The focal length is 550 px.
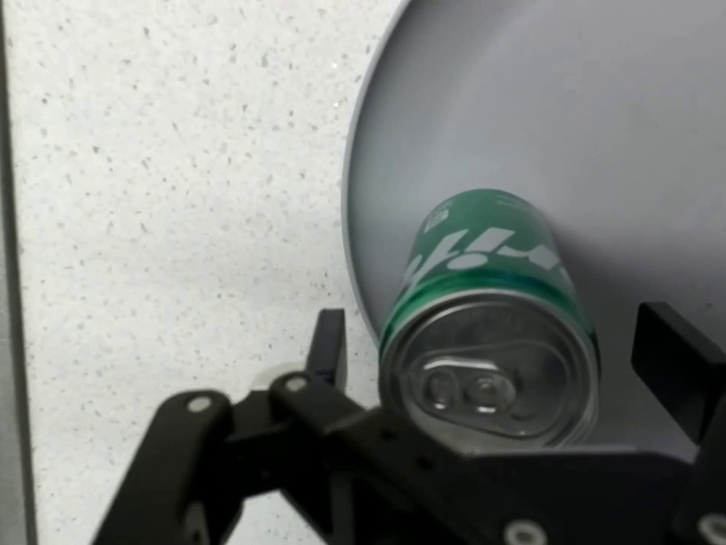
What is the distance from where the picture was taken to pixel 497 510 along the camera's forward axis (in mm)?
72

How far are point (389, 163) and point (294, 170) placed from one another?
4.2 cm

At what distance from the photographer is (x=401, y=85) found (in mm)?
202

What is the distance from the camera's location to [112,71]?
0.744 feet

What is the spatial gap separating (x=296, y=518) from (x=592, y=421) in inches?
8.21

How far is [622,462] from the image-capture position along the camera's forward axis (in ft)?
0.294

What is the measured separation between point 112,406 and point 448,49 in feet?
0.761

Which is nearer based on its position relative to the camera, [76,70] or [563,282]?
[563,282]

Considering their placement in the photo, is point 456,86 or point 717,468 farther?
point 456,86

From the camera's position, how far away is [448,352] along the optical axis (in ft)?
0.433

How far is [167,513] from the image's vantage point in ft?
0.267

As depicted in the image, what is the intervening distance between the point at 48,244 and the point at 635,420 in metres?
0.278

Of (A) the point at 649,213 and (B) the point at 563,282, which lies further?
(A) the point at 649,213

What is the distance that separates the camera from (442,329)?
0.131 meters

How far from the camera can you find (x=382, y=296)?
232 millimetres

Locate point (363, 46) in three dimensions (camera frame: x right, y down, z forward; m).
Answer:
(0.000, -0.087, 0.211)

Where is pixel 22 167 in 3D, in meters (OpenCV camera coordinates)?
(-0.148, -0.046, 0.246)
